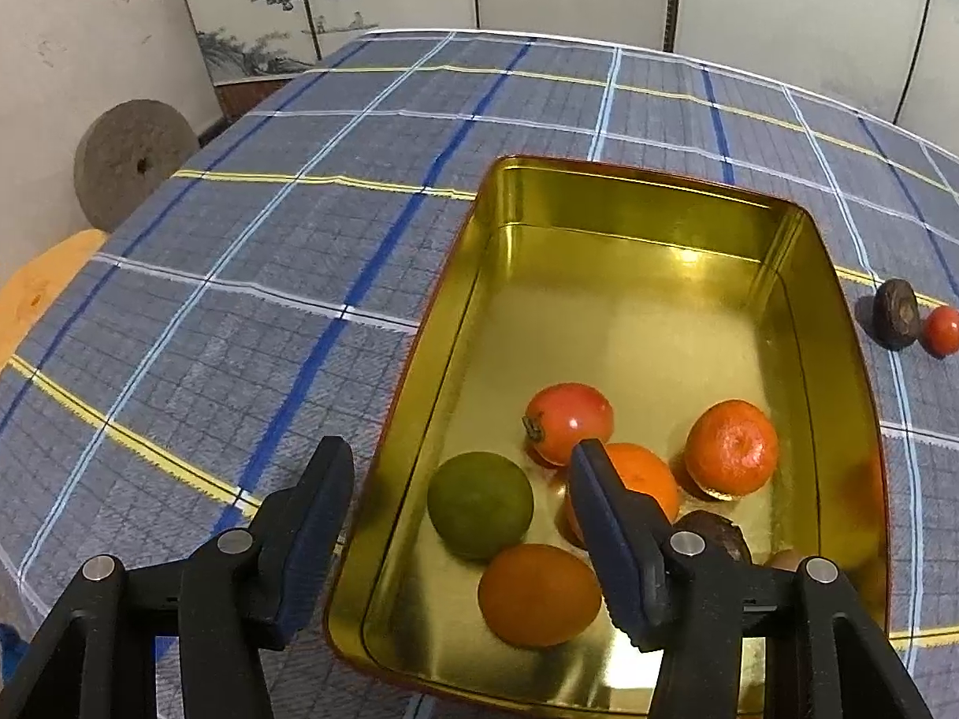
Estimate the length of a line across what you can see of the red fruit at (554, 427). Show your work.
Physical span ≈ 3.4 cm
Edges: (527, 445), (604, 395)
Span in pixels = √((604 − 527)² + (445 − 395)²) = 92 px
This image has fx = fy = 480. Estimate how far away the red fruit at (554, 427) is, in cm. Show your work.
Depth = focal length × physical span ÷ span in pixels = 480 × 3.4 ÷ 92 = 17.7 cm
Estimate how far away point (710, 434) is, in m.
0.158
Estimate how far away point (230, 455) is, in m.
0.198
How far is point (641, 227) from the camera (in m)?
0.254
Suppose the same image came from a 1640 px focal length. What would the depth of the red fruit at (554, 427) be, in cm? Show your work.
Depth = focal length × physical span ÷ span in pixels = 1640 × 3.4 ÷ 92 = 60.6 cm
